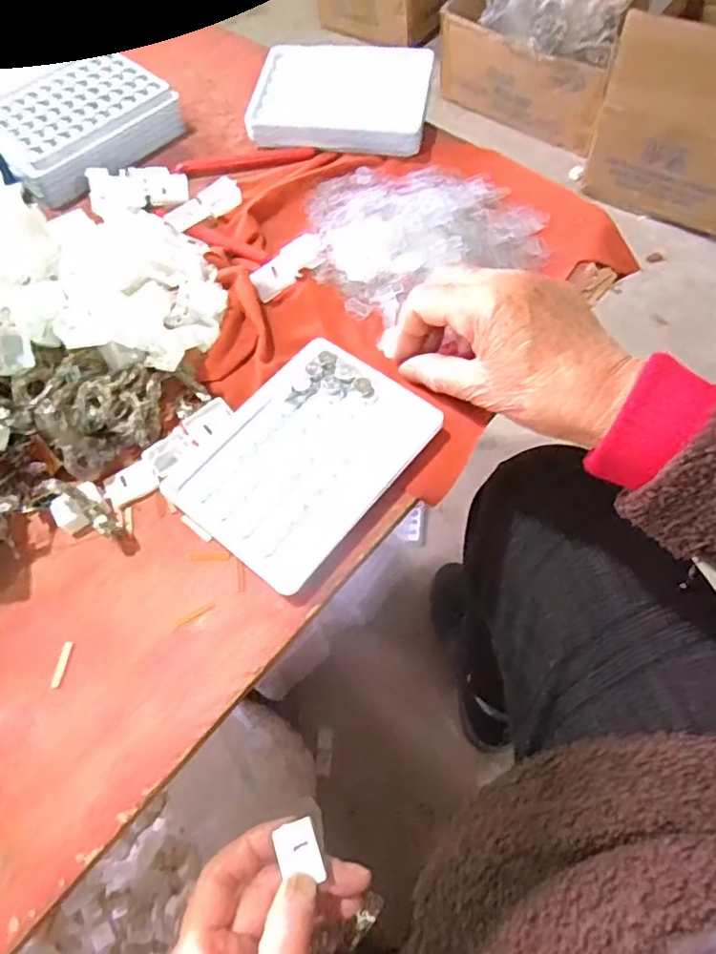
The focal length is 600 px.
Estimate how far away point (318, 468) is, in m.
0.322
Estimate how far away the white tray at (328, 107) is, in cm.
46.4
